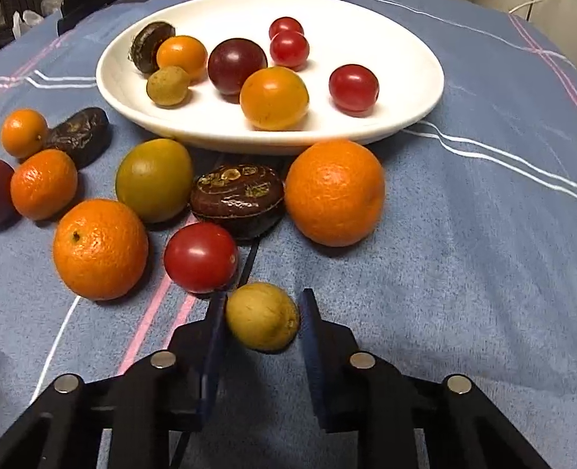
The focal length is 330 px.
deeper object, pixel <349, 156> vs pixel <152, 39> ... pixel <152, 39>
deeper object, pixel <73, 175> vs pixel <151, 95> ... pixel <151, 95>
deeper object, pixel <44, 3> vs pixel <54, 212> ... pixel <44, 3>
